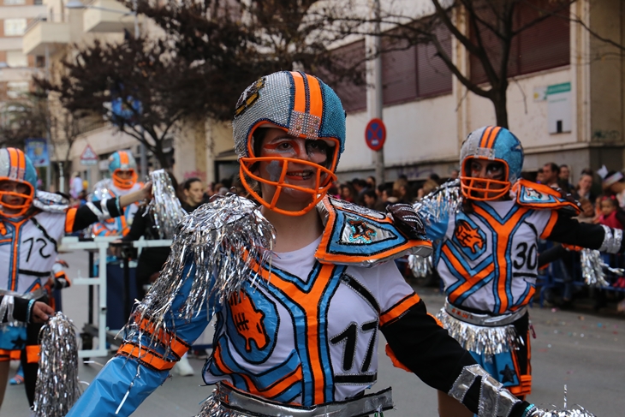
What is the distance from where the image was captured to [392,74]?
20.1 metres

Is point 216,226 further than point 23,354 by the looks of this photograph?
No

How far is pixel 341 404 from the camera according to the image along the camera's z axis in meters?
2.31

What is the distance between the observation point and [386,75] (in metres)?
20.4

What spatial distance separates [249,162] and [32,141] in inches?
1160

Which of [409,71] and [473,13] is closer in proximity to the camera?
[473,13]

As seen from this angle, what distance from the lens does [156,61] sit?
24.9 metres

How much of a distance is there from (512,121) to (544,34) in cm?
184

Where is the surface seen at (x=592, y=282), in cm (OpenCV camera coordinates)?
(202, 53, 556)

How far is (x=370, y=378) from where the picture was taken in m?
2.39

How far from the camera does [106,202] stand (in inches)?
223

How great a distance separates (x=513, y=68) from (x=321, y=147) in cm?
1441

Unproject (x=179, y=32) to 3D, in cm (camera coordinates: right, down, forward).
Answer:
(-350, -461, 2020)

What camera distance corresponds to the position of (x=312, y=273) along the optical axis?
7.64 ft

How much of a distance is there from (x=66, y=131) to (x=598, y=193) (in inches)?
1155

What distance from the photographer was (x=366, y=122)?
834 inches

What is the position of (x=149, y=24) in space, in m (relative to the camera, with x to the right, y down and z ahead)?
(-7.50, -8.46, 35.38)

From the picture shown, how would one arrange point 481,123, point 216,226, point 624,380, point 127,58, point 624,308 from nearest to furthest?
point 216,226
point 624,380
point 624,308
point 481,123
point 127,58

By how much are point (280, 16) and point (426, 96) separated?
4.51m

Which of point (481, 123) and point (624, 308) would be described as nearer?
point (624, 308)

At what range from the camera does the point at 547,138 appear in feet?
48.7

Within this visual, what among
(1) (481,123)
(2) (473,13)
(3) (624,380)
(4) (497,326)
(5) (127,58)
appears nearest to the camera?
(4) (497,326)

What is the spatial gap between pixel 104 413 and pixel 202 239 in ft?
1.78
